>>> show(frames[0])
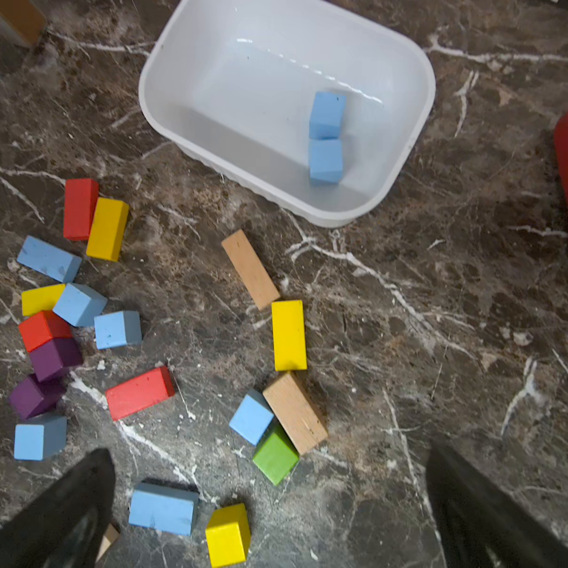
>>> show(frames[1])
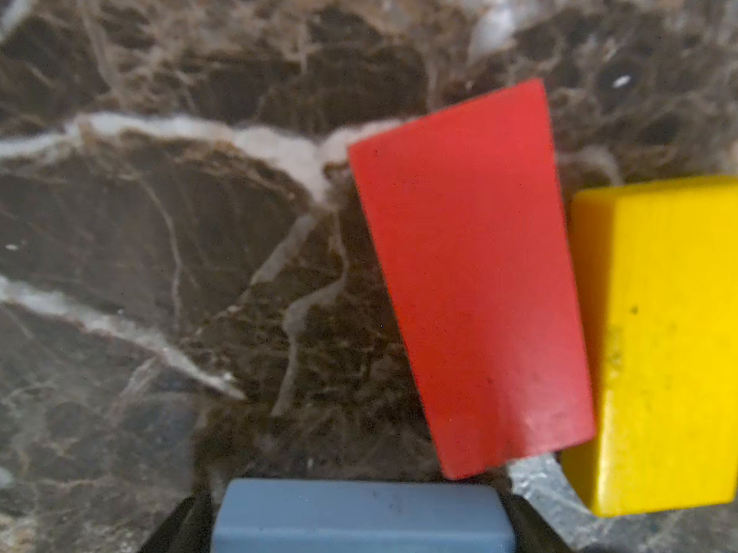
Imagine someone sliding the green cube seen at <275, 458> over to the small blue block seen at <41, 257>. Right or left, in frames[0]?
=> Left
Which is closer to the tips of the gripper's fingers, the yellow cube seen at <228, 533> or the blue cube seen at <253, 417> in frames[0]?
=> The blue cube
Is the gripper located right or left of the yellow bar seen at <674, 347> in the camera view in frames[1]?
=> Left
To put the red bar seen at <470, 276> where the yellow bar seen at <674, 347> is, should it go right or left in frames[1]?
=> Right
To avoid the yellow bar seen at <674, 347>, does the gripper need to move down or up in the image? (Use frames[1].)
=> Down
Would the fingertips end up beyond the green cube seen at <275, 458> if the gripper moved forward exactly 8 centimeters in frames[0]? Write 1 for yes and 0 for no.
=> 0
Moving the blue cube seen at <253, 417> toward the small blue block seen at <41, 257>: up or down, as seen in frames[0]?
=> Up
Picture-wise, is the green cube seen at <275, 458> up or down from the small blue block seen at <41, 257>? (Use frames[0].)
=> Down
